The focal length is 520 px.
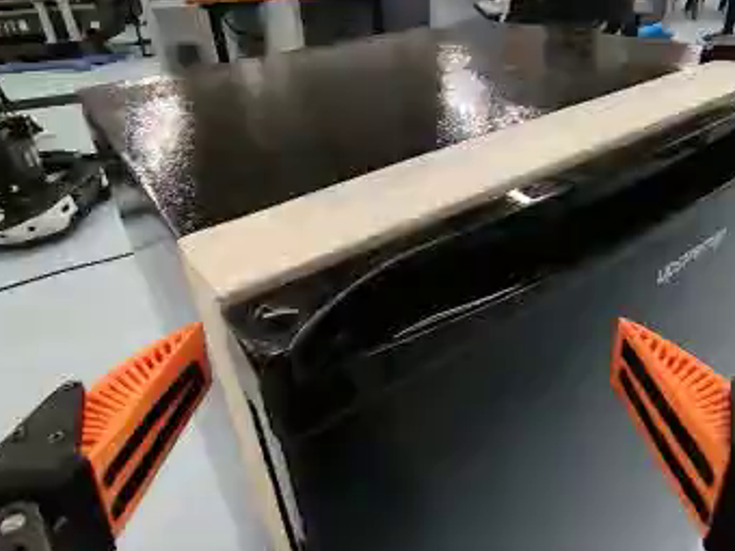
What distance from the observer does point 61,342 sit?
1.47 metres

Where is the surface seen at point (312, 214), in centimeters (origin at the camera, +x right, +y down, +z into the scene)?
(-2.1, -2.5, 20.5)

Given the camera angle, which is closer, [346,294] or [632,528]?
[346,294]

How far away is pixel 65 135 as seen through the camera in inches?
124.55

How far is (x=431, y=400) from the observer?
19.3 cm

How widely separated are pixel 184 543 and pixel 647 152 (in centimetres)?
99.8

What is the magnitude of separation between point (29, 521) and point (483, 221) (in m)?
0.15

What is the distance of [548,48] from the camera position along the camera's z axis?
429 millimetres

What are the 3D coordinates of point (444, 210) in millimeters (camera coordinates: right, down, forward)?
(30, -26, 199)

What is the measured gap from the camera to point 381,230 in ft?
0.62

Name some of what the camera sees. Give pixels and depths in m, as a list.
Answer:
- black fridge (515, 502): 0.269 m
- pale strip (491, 165): 0.230 m

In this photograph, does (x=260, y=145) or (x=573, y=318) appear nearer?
(x=573, y=318)

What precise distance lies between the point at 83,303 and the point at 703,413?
1749mm

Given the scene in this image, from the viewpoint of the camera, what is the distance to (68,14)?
14.728 feet

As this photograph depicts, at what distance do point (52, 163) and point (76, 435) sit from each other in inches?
93.66

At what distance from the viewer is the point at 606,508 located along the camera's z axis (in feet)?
1.18

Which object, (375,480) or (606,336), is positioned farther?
(606,336)

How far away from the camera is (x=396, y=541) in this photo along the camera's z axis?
0.22 metres
